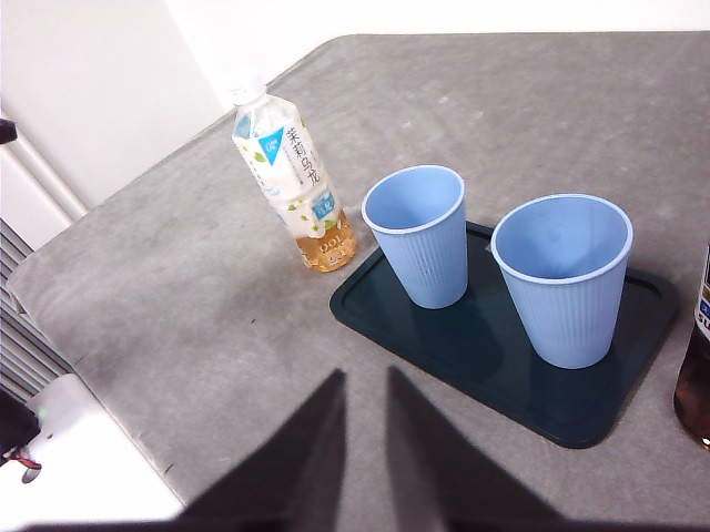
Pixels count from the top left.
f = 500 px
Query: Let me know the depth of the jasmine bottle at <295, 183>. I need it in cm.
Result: 43.4
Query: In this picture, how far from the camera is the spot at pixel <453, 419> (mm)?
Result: 362
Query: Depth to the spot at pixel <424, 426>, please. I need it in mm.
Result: 91
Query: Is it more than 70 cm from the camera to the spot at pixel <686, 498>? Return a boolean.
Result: False
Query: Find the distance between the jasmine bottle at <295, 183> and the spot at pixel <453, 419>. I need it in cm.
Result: 23.2
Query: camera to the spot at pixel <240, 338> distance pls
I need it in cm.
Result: 49.1
